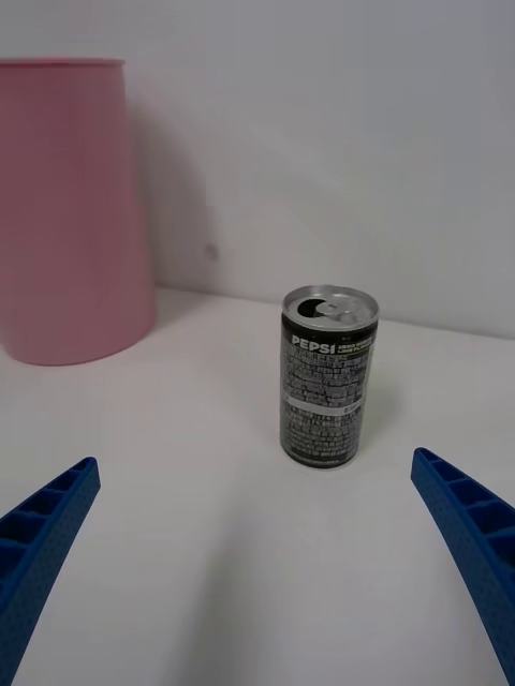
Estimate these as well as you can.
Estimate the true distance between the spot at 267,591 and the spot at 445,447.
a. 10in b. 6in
b
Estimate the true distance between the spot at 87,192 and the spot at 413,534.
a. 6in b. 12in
b
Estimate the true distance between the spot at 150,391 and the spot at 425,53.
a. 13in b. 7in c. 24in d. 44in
a
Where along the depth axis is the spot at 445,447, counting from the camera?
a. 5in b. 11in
b
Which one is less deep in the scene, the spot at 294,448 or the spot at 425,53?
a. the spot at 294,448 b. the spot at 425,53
a
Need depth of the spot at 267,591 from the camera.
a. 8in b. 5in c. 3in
a
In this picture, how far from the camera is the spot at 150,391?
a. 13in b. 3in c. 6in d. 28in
a
